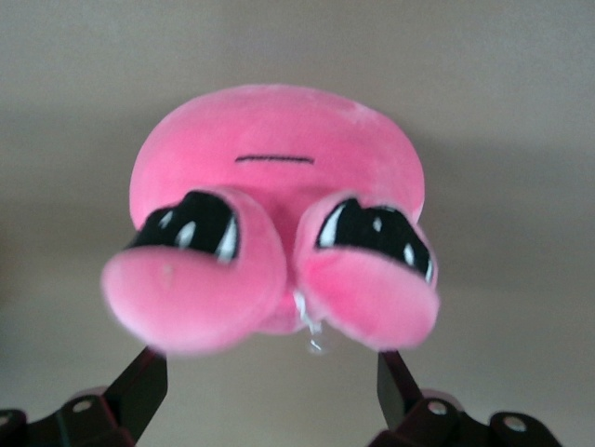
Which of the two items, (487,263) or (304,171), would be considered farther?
(487,263)

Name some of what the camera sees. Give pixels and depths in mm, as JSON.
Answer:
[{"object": "eyes", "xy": [200, 223], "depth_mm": 135}]

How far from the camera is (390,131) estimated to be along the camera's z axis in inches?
8.51

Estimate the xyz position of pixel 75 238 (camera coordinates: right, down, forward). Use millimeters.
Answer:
(-207, 13, 329)

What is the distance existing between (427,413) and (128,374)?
9.8cm

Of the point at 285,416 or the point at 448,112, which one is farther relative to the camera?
the point at 285,416

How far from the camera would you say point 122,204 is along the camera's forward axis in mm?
315

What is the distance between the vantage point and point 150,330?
0.384 ft

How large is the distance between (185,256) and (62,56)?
247mm

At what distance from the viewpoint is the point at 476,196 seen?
0.302m

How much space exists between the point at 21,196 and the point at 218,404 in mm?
287

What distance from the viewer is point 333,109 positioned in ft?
0.639

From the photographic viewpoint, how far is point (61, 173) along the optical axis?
0.306 metres

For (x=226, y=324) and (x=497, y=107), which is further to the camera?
(x=497, y=107)

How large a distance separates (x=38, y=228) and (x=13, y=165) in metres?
0.059

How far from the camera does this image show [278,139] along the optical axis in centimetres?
17.4

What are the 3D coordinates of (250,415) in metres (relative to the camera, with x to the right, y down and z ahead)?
(-0.056, 0.216, 0.405)

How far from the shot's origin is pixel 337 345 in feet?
1.194
